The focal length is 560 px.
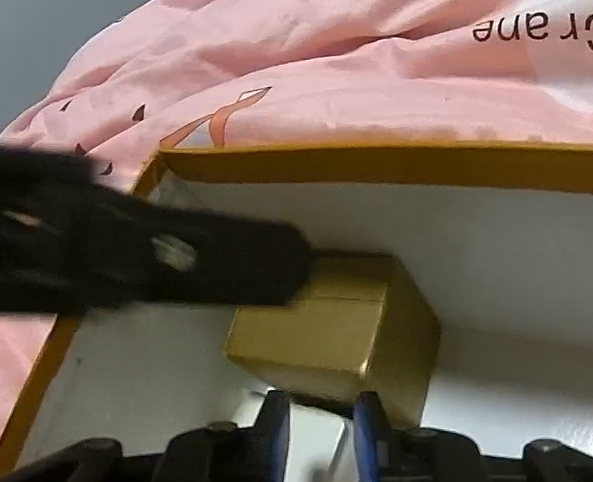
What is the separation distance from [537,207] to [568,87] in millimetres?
193

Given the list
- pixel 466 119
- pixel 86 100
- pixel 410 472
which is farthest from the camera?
pixel 86 100

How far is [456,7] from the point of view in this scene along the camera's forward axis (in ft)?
1.066

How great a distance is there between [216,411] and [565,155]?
0.169 metres

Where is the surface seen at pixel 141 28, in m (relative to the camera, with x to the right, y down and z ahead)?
(-0.143, -0.196, 0.486)

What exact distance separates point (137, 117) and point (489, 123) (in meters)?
0.259

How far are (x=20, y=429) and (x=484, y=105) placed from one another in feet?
0.886

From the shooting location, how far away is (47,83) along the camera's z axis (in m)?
1.242

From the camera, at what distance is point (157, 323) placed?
0.201 metres

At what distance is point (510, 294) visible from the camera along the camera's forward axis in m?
0.181

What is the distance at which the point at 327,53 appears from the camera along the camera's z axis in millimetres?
366

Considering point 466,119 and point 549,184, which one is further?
point 466,119

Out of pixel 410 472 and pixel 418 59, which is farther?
pixel 418 59

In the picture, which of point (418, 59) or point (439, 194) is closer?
point (439, 194)

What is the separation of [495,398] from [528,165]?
109mm

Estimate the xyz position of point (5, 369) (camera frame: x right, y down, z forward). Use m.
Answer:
(-0.168, 0.071, 0.290)

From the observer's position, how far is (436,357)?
0.219 m

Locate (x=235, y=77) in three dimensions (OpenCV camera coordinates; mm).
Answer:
(-42, -111, 376)

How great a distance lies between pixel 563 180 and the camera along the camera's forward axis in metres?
0.127

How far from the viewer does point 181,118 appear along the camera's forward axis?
1.234 ft

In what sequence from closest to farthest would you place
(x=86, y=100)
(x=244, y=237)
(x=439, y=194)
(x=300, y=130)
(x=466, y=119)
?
(x=244, y=237), (x=439, y=194), (x=466, y=119), (x=300, y=130), (x=86, y=100)

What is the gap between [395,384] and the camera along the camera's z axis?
190 mm

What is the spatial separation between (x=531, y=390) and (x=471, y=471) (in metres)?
0.133
